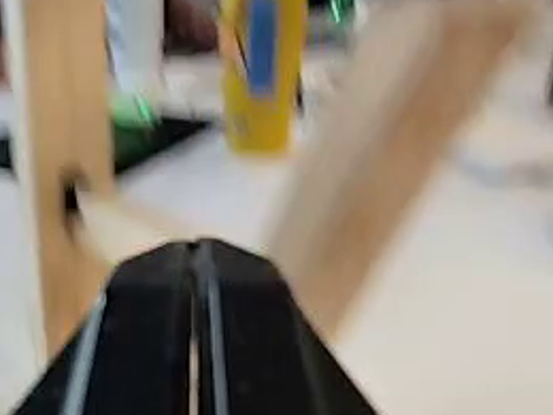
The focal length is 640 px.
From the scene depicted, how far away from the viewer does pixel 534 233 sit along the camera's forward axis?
0.53 meters

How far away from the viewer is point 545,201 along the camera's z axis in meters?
0.58

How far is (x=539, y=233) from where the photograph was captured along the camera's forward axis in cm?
52.5

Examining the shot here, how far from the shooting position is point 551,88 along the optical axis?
0.82 m

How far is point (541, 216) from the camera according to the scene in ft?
1.82

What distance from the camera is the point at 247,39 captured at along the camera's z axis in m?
0.61

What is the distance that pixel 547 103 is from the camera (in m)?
0.84
